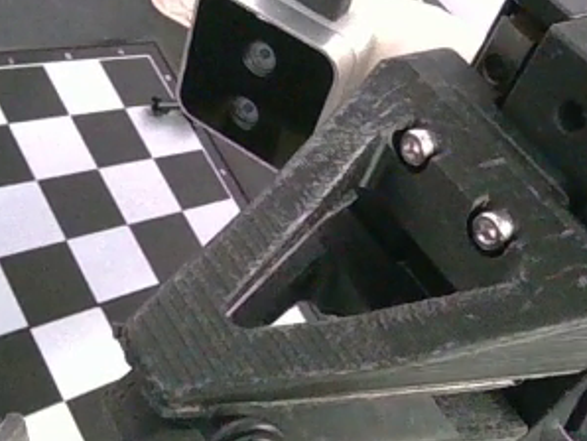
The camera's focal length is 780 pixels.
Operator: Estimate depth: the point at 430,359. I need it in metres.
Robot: Close to 0.12 m.
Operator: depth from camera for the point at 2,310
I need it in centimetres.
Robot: Close to 30 cm.
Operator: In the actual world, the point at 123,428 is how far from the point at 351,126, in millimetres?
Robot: Approximately 66 mm.
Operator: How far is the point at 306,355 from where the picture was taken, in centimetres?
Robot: About 12 cm.
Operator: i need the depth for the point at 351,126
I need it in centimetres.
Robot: It's about 14 cm away.
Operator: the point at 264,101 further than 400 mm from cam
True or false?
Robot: false
